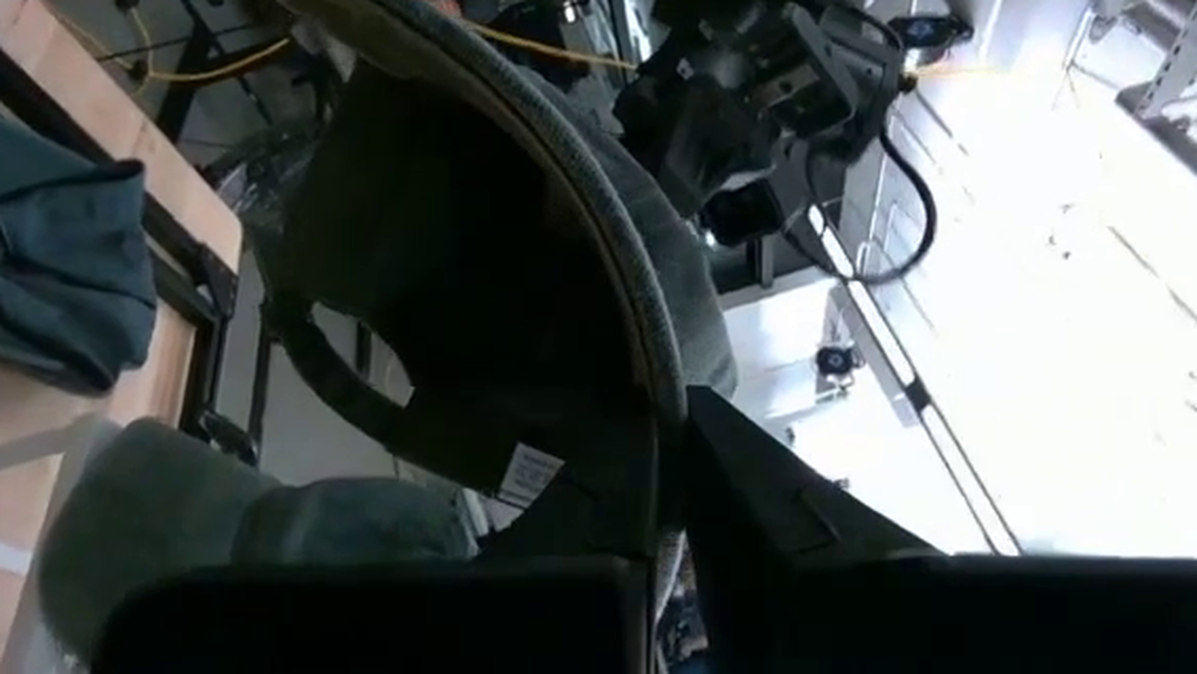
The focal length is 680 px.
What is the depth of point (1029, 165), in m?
3.121
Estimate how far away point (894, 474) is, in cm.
425.8
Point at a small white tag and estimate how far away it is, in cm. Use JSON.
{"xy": [533, 470], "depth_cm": 13.5}
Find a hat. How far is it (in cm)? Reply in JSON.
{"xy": [34, 252], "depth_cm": 48.3}
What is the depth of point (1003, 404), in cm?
349.4
